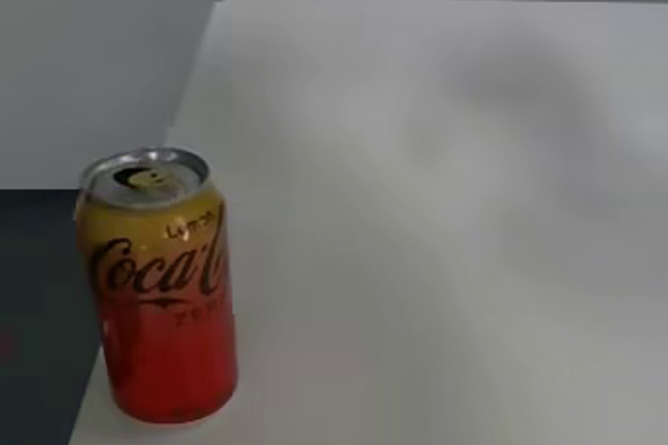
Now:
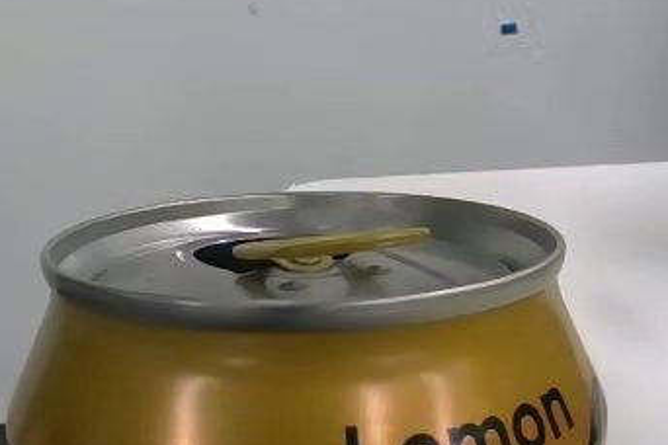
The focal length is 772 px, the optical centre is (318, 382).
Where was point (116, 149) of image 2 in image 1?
out of view
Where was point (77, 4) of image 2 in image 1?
out of view
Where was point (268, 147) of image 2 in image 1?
out of view
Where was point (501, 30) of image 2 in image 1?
out of view
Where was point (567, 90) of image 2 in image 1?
out of view
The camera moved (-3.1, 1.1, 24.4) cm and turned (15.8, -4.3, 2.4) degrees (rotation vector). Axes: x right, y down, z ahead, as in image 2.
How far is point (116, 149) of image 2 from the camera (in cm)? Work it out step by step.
Same point in image 1: out of view, so can't triangulate
Estimated depth ≈ 164.0 cm
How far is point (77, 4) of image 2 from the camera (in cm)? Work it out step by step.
Same point in image 1: out of view, so can't triangulate
Estimated depth ≈ 149.0 cm
